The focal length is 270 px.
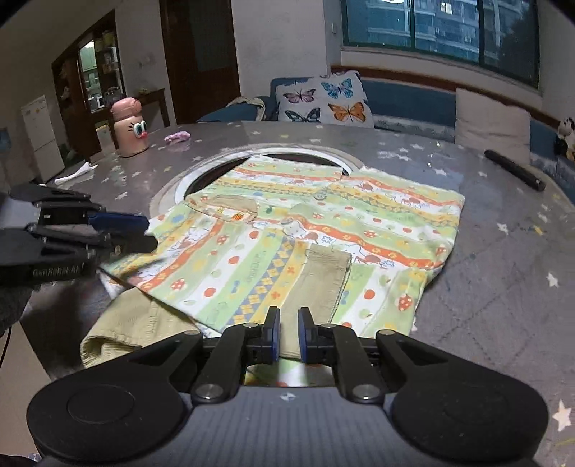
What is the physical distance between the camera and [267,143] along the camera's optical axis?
0.505m

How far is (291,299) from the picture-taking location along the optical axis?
19.1 cm

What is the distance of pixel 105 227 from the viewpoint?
0.620 ft

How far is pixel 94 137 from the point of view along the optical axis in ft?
10.241

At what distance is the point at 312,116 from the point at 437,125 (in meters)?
0.879

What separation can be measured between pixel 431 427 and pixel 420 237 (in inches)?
9.07

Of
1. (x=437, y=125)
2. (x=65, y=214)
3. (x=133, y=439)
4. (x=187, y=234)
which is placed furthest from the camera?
(x=437, y=125)

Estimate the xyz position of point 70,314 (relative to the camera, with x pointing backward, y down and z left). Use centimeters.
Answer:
(-19.3, 6.6, 21.4)

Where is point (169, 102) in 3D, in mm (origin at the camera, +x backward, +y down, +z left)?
(-2356, -1572, 1269)

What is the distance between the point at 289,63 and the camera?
69.15 inches

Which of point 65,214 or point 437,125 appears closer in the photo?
point 65,214

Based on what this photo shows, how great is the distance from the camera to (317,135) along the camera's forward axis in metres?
0.533

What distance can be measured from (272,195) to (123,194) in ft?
0.873

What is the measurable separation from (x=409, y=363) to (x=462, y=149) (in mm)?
606

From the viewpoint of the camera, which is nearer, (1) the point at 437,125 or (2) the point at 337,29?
(1) the point at 437,125

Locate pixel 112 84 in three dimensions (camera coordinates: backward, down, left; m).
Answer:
(-2.449, -2.160, 2.310)

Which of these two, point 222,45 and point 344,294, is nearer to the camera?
point 344,294

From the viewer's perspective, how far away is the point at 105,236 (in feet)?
0.543

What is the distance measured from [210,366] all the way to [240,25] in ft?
8.189

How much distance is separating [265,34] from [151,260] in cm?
224.5

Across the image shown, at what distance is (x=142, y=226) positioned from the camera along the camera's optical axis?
0.722ft

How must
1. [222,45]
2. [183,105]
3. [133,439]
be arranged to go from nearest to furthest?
[133,439]
[222,45]
[183,105]

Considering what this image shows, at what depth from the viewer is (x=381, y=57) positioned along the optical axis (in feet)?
6.070
